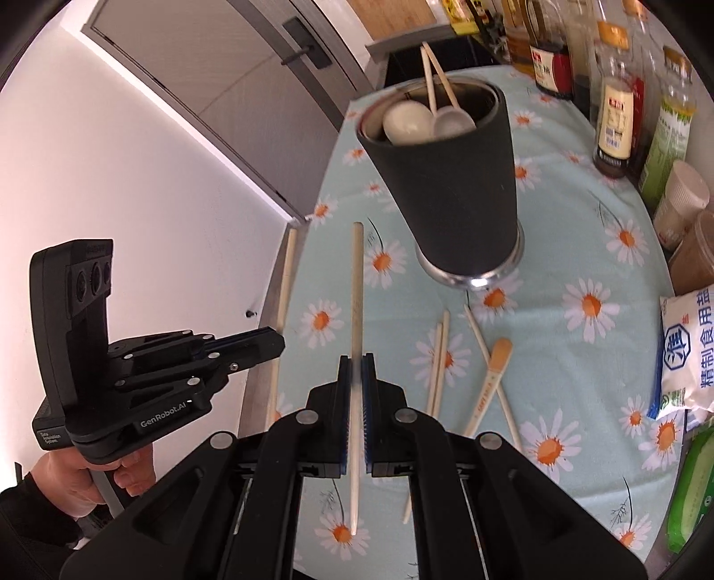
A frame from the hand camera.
Prompt: Next: point column 155, row 359 or point column 205, row 317, which is closer to the camera?
[A] point column 205, row 317 [B] point column 155, row 359
Response: B

Prompt: Looking at this photo, is point column 433, row 186 farther from the camera than point column 335, row 455?
[A] Yes [B] No
Response: A

Prompt: Is point column 505, row 367 more remote from the camera than point column 407, row 247?
[A] No [B] Yes
Response: A

Prompt: What distance separates point column 408, row 505 from the camera?
[A] 28.3 centimeters [B] 18.7 centimeters [C] 12.4 centimeters [D] 8.2 centimeters
Response: B

